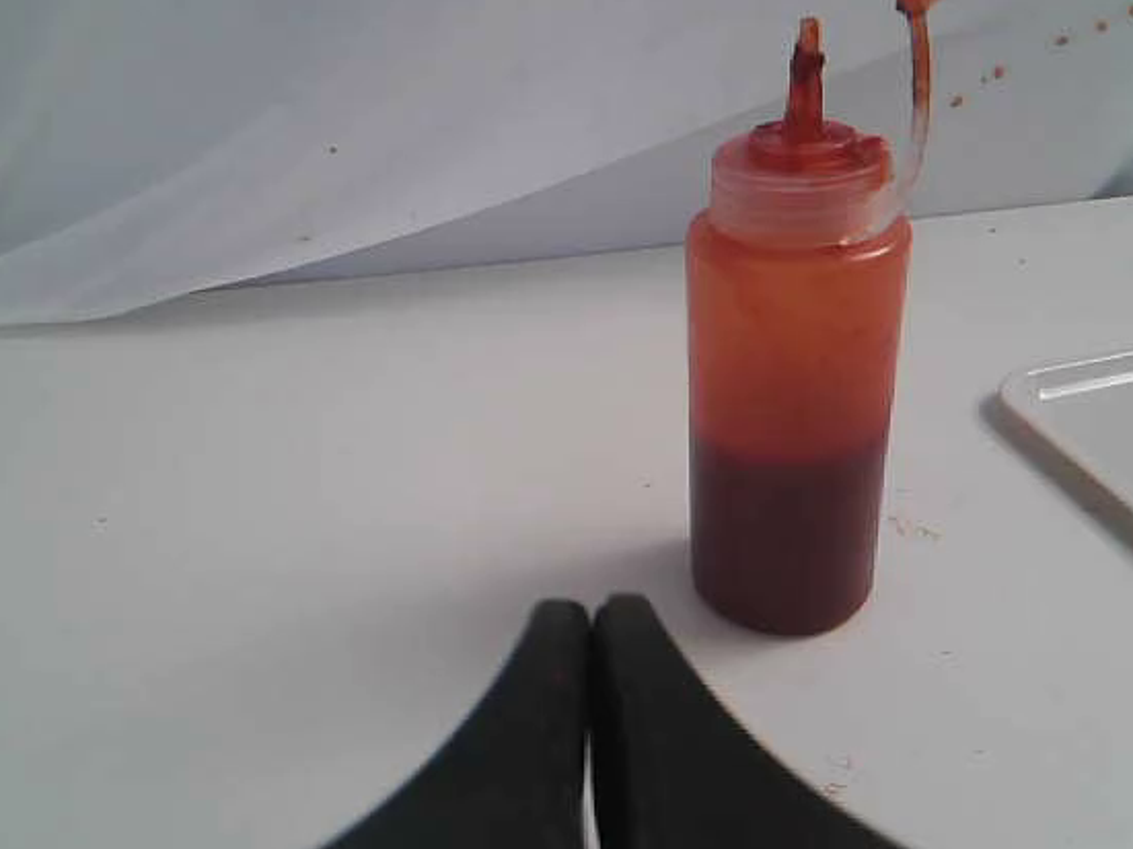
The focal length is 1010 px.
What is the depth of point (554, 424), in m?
0.515
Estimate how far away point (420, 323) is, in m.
0.628
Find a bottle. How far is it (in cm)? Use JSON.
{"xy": [796, 249], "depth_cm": 29.7}
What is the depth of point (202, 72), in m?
0.590
